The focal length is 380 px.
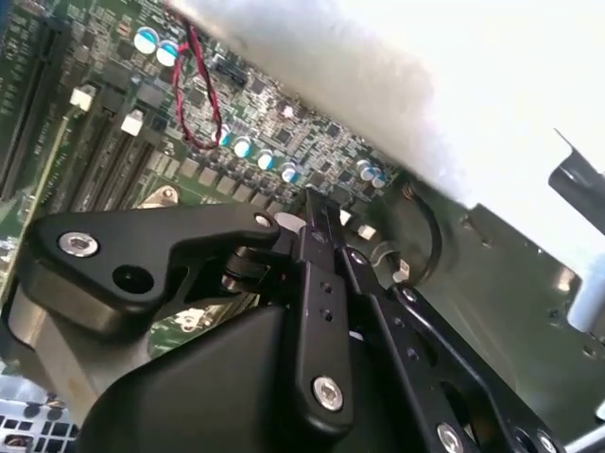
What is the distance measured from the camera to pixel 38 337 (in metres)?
0.07

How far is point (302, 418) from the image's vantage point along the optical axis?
0.06m

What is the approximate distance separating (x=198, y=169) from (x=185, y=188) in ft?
0.05

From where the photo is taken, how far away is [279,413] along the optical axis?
6.3cm

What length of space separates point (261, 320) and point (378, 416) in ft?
0.10

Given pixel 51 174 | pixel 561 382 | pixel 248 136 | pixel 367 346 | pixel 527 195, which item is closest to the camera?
pixel 527 195

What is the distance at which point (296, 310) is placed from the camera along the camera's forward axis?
82 mm

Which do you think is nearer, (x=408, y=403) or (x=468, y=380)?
(x=408, y=403)

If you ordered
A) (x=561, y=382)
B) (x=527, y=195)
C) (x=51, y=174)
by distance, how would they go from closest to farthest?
1. (x=527, y=195)
2. (x=561, y=382)
3. (x=51, y=174)

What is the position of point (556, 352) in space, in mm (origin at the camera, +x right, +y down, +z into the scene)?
(87, 44, 127)

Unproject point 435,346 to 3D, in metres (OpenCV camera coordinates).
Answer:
(0.036, 0.033, 0.101)

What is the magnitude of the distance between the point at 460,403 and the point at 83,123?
0.594 ft

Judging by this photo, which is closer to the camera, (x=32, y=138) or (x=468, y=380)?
(x=468, y=380)

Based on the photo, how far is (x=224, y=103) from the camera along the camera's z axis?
0.18 m

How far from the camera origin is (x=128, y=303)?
0.06 meters

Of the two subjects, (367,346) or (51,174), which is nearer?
(367,346)

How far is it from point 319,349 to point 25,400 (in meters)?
0.34

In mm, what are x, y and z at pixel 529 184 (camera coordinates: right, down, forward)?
(39, -7, 64)

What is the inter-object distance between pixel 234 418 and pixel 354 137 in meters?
0.17

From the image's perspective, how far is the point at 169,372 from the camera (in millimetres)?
61

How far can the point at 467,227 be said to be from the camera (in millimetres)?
179

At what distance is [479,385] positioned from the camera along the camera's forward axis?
0.09m

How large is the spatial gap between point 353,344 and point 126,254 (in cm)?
5.4
